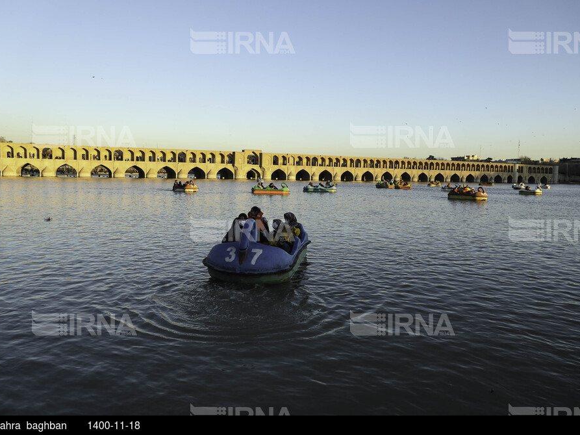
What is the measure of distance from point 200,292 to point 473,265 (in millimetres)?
10119

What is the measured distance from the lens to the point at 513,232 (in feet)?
82.4

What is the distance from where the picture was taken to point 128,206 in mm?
36364

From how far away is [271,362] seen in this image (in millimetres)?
6904

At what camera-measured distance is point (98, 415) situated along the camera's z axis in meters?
5.41

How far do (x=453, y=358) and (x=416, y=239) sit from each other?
14.3 m

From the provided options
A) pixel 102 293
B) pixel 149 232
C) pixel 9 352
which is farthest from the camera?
pixel 149 232

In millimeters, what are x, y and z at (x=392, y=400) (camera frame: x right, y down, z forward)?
(1491, 2667, 5866)

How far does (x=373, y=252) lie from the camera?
679 inches

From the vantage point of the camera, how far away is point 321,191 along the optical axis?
7128cm

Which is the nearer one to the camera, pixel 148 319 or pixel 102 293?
pixel 148 319

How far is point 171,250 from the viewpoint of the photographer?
16.8 meters

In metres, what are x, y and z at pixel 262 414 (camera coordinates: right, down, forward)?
(-0.38, 2.69, 5.52)

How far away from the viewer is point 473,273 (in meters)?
13.9

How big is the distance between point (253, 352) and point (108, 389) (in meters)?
2.41

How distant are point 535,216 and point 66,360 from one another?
40.5 meters

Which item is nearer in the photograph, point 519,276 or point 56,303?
point 56,303

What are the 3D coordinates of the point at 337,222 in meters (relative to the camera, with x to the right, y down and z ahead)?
(3.32, 0.34, 28.29)

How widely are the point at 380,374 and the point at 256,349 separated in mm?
2253

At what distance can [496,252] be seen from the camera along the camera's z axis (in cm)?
1785

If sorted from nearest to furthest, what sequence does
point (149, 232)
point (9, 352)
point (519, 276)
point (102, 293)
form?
point (9, 352), point (102, 293), point (519, 276), point (149, 232)

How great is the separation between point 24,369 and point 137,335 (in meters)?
1.92

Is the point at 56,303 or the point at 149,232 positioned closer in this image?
the point at 56,303
